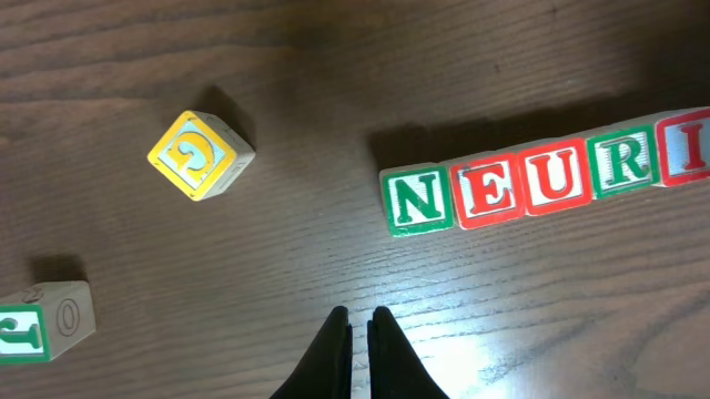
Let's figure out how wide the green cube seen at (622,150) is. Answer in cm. The green cube seen at (622,150) has a width of 2.9 centimetres.
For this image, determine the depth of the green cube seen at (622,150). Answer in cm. Seen from the camera, the green cube seen at (622,150) lies at a depth of 15.5 centimetres.
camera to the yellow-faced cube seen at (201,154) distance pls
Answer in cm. From the viewpoint of this photo, the yellow-faced cube seen at (201,154) is 15.8 centimetres away.
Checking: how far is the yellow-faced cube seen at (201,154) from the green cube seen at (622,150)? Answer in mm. Measured in 3D, the distance from the yellow-faced cube seen at (201,154) to the green cube seen at (622,150) is 184 millimetres.
